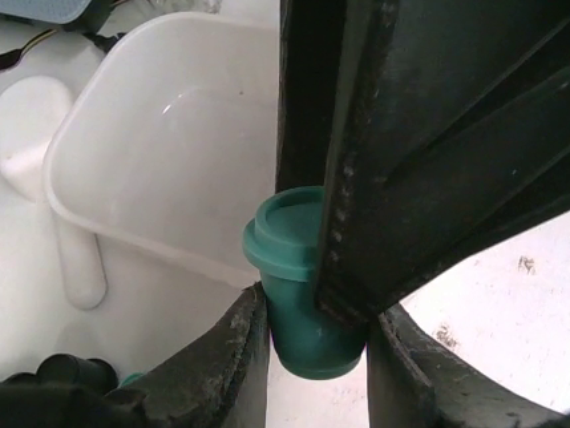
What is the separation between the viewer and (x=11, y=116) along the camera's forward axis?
1.235ft

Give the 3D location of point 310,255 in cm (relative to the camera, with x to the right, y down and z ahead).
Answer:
(0.6, 1.0, 11.7)

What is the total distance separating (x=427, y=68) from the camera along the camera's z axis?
8.4 centimetres

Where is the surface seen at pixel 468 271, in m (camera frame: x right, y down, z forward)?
(0.107, 0.034, 0.299)

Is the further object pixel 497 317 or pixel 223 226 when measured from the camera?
pixel 223 226

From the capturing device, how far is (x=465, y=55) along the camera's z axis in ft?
0.276

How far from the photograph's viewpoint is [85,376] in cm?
28.4

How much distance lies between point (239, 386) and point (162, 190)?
0.982 ft

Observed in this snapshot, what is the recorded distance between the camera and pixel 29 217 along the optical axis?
38.4cm

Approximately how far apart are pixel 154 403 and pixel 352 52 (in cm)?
6.2

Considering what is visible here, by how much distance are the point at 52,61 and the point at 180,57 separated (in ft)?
0.478

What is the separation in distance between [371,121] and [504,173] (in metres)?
0.028

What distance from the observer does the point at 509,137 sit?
90 mm

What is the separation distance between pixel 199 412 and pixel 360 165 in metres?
0.049

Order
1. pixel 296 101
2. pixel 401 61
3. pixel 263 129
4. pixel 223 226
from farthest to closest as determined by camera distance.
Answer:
pixel 263 129 → pixel 223 226 → pixel 296 101 → pixel 401 61

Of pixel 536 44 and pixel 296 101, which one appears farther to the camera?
pixel 296 101

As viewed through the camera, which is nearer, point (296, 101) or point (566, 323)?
point (296, 101)

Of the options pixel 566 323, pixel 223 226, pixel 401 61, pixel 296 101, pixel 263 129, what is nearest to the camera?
pixel 401 61

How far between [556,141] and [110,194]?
32.2 centimetres

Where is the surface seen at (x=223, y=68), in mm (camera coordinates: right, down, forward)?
(-45, -106, 388)

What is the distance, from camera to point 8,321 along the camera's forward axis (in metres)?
0.347

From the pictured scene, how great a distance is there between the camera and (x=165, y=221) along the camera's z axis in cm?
35.5

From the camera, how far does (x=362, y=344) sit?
0.132 metres
